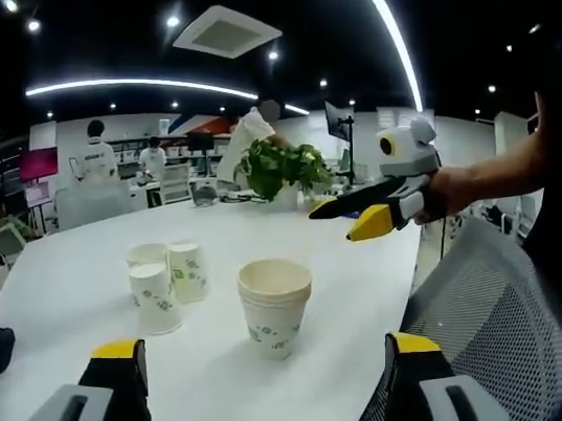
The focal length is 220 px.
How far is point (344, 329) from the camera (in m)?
0.263
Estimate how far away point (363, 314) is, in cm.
28.6
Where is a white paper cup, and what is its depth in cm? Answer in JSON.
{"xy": [150, 279], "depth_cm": 23.8}
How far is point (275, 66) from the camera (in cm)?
329.6
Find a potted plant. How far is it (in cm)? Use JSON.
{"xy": [275, 169], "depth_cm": 80.4}
